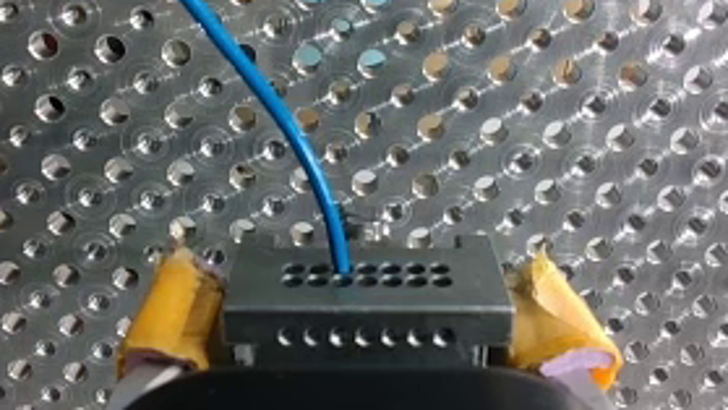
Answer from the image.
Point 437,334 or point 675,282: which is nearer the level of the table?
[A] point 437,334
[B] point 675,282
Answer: [B]
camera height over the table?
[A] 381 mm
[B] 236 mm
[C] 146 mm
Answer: [B]
